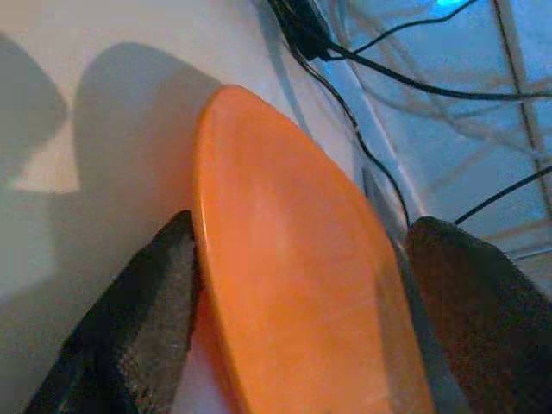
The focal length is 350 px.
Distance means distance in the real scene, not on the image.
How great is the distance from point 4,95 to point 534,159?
545 millimetres

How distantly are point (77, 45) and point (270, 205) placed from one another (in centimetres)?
9.3

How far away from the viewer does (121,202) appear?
9.8 centimetres

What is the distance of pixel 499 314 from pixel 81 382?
7.3 centimetres

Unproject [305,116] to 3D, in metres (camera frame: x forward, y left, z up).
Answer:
(0.292, -0.022, 0.076)

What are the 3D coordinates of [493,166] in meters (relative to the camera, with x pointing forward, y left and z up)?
(0.473, -0.292, 0.055)

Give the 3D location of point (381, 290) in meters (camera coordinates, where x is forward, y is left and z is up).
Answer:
(0.252, -0.074, -0.060)

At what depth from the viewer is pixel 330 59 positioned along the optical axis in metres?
0.391

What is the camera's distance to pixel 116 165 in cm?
10.2

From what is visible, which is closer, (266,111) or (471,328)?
(471,328)

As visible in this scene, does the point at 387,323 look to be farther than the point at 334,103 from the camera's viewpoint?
No

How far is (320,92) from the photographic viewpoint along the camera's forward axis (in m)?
0.360

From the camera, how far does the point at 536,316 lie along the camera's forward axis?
0.060m

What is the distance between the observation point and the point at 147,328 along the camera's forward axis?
63mm

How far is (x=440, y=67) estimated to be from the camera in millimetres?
403

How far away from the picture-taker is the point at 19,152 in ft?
0.265

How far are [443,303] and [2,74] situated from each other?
0.389 feet

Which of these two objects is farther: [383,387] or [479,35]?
[479,35]

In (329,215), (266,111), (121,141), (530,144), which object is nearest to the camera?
(121,141)

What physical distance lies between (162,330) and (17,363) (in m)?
0.028

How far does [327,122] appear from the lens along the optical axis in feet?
1.125

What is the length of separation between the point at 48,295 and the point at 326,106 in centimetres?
32.7

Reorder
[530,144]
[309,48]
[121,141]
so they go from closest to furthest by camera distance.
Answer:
[121,141]
[309,48]
[530,144]
